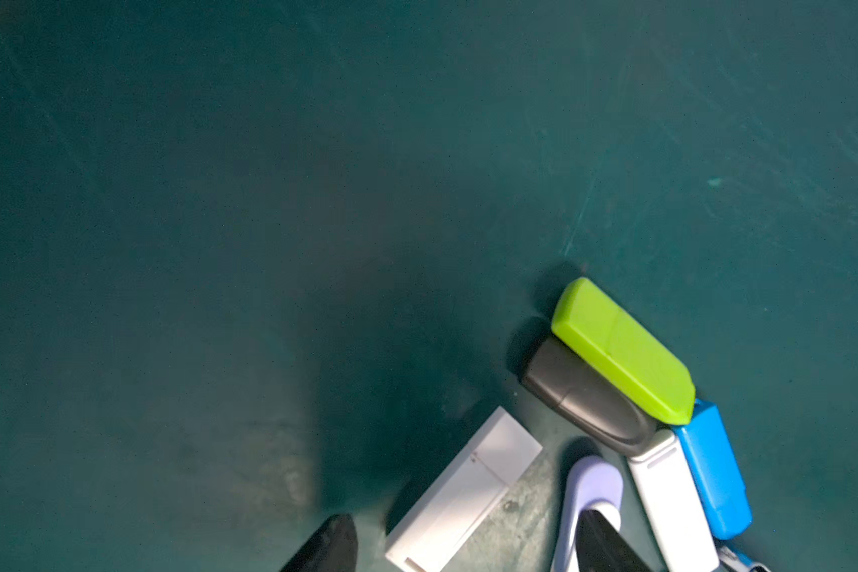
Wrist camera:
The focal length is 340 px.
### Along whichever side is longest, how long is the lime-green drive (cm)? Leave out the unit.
5.7

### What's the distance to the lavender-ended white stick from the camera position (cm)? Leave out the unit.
11.2

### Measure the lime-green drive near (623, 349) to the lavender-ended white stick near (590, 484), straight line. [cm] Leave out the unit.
4.4

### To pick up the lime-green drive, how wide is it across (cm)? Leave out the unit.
2.0

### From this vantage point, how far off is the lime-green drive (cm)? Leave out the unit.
10.2

